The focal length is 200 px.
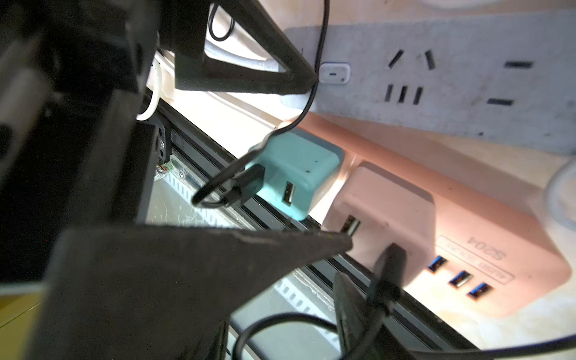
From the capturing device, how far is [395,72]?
0.325 feet

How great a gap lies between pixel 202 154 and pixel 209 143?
2.2 cm

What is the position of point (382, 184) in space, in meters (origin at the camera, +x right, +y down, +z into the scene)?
(0.049, 0.004, 0.099)

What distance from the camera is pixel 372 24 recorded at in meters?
0.098

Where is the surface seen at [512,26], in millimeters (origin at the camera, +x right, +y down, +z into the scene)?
(87, -52, 75)

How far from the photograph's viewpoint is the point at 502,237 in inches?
3.85

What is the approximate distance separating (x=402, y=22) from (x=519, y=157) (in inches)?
3.52

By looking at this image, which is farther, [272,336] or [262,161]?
[272,336]

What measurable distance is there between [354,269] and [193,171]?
239mm

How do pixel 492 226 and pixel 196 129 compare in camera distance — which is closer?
pixel 492 226

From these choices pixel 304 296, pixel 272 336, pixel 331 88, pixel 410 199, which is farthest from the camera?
pixel 272 336

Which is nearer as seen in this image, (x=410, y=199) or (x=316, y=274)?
(x=410, y=199)

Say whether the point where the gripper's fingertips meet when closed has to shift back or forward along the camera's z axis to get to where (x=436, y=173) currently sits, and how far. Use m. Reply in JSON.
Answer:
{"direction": "forward", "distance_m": 0.026}

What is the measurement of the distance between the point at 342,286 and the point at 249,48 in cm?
17.3

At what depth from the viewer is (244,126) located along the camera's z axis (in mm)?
206

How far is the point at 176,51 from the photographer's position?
0.317 feet

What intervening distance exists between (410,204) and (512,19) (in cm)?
7.4

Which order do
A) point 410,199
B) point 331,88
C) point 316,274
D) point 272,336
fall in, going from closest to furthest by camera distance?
point 410,199
point 331,88
point 316,274
point 272,336

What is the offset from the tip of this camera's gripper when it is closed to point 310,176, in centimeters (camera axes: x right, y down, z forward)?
(1.3, -5.0, 0.1)

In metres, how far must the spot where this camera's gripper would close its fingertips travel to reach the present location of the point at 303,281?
0.158

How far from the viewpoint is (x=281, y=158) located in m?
0.102

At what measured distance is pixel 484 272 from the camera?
0.352 feet

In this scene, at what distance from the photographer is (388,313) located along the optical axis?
69 mm

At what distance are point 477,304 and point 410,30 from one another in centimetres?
14.3

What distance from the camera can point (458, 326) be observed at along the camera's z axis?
0.157 m

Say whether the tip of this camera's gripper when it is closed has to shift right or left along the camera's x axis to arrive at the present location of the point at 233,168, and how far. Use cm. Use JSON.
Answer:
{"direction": "left", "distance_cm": 2.4}

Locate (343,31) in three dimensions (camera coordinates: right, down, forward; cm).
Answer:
(3.2, -7.0, 10.5)
